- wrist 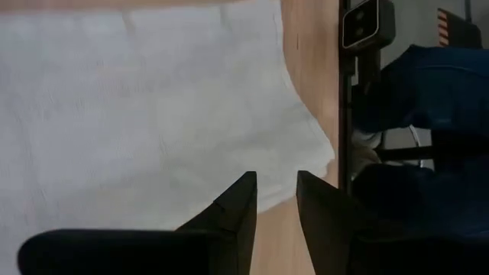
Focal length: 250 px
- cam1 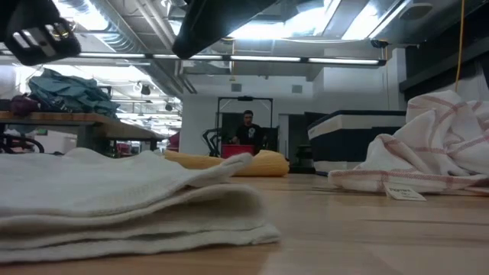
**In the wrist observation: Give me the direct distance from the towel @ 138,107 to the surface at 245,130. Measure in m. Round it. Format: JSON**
{"result_m": 0.09}

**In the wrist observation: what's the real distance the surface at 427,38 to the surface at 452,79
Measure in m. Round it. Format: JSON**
{"result_m": 1.41}

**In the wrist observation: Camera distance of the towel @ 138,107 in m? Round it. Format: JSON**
{"result_m": 0.19}

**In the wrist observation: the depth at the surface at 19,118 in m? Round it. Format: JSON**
{"result_m": 0.16}

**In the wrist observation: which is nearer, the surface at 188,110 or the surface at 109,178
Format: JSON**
{"result": "surface at 109,178"}

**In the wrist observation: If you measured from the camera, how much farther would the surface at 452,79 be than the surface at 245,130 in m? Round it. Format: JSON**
{"result_m": 0.27}

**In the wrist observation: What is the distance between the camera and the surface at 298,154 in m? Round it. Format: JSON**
{"result_m": 0.24}

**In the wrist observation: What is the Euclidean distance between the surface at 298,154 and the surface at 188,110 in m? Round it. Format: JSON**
{"result_m": 0.11}

